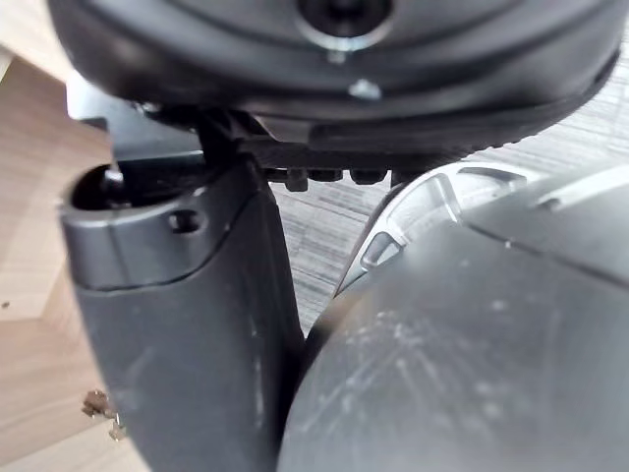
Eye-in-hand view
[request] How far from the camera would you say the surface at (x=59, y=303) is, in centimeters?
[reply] The distance between the lens and the surface at (x=59, y=303) is 66.8 cm.
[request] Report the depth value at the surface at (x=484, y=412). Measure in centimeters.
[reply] Seen from the camera, the surface at (x=484, y=412) lies at a depth of 4.5 cm.
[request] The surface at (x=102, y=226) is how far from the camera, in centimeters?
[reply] The depth of the surface at (x=102, y=226) is 4.7 cm.
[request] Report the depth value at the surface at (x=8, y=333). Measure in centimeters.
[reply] The surface at (x=8, y=333) is at a depth of 53.1 cm.
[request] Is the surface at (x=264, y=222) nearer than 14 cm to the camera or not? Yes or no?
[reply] Yes.
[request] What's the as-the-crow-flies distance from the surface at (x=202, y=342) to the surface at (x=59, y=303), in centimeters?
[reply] The segment joining the surface at (x=202, y=342) and the surface at (x=59, y=303) has a length of 84.6 cm.
